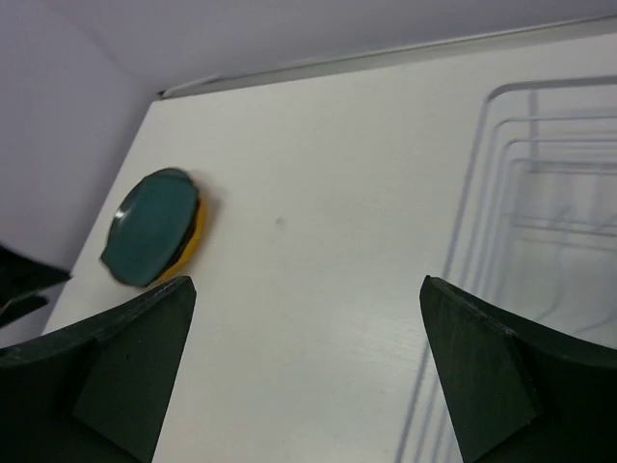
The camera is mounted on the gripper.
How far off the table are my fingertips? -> The tool tip's height over the table is 269 mm.
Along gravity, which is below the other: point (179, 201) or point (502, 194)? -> The one that's lower is point (502, 194).
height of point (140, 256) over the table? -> Point (140, 256) is 39 mm above the table.
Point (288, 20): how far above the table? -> Relative to the table, the height of point (288, 20) is 78 mm.
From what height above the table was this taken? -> The lens's height over the table is 394 mm.
